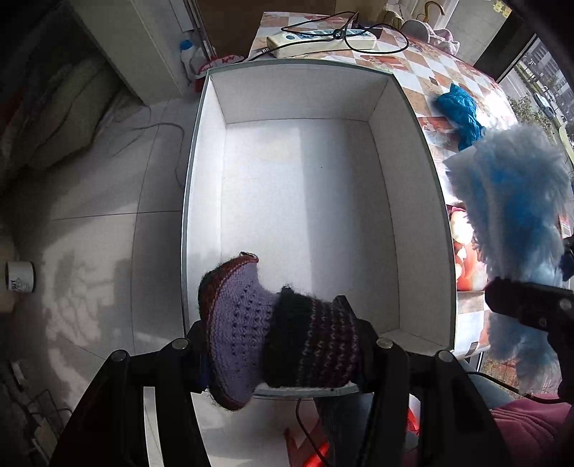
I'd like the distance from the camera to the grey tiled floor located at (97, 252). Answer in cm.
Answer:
About 81.3cm from the camera.
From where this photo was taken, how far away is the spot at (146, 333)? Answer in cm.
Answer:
76.1cm, roughly.
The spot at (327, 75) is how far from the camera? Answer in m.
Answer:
About 0.186m.
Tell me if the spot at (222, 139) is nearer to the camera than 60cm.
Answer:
yes
